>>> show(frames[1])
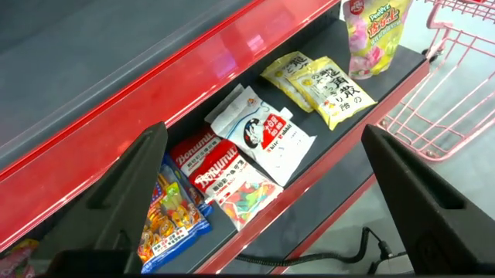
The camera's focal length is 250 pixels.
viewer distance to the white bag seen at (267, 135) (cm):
56.6
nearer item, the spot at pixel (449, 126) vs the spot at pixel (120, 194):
spot at pixel (120, 194)
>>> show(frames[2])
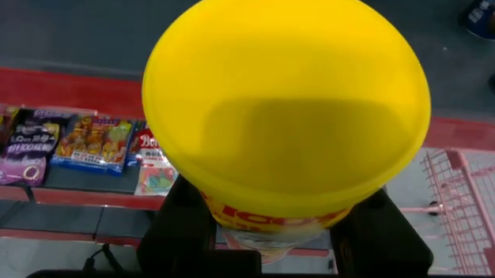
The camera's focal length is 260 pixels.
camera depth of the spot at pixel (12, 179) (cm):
57.4
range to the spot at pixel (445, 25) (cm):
37.8
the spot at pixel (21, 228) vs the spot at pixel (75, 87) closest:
spot at pixel (75, 87)
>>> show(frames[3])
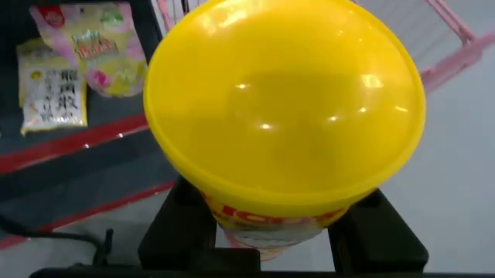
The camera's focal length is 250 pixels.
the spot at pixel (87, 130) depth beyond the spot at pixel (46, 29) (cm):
10.9
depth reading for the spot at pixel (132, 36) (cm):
48.9
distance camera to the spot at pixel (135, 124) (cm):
60.4
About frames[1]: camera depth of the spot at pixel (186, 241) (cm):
50.0
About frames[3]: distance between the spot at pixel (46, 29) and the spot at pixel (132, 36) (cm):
15.1
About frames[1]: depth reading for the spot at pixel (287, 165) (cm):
55.2
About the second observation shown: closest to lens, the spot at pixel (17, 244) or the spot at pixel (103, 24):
spot at pixel (103, 24)
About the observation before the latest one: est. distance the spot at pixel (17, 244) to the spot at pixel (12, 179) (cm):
54.3
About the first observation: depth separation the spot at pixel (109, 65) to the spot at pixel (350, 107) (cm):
40.3
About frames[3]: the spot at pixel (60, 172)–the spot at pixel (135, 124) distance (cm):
51.1
